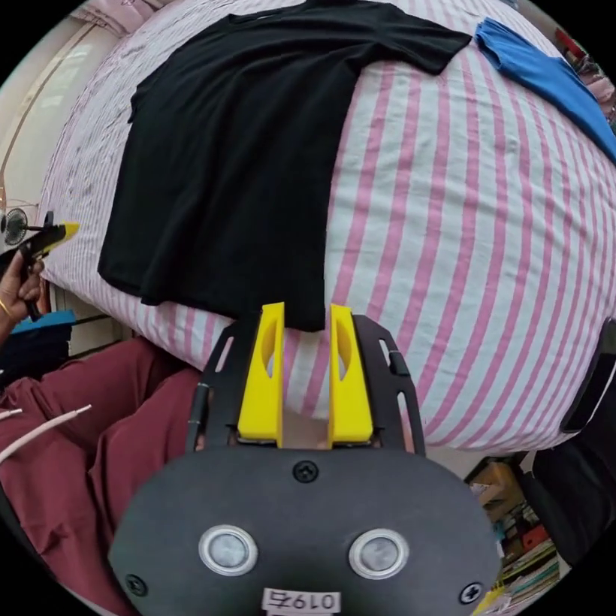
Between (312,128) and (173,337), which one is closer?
(312,128)

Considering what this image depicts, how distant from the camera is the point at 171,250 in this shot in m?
0.244

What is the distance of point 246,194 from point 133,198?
0.851 feet

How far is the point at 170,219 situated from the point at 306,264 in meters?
0.217

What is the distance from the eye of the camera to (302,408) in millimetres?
240

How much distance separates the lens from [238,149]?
8.40 inches

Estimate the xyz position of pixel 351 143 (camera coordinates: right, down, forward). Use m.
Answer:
(0.048, -0.181, 0.186)

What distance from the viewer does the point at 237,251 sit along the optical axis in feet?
0.756

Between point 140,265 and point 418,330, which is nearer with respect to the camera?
point 418,330

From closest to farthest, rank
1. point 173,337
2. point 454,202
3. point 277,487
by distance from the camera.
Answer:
point 277,487 < point 454,202 < point 173,337

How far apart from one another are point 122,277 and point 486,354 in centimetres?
56.2

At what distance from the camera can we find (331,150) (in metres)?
0.189

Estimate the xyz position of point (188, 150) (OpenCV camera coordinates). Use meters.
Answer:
(-0.177, -0.234, 0.230)

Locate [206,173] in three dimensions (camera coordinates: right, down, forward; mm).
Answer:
(-136, -179, 228)

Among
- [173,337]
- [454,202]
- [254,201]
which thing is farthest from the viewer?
[173,337]

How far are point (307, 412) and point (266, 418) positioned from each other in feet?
0.653

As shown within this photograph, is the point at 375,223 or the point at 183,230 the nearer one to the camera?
the point at 375,223

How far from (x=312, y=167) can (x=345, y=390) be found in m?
0.219

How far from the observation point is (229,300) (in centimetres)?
24.0

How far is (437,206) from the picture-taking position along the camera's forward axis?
0.567ft

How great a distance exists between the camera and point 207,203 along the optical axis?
9.27 inches

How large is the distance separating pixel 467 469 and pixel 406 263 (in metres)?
1.289

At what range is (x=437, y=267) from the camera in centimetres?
18.1
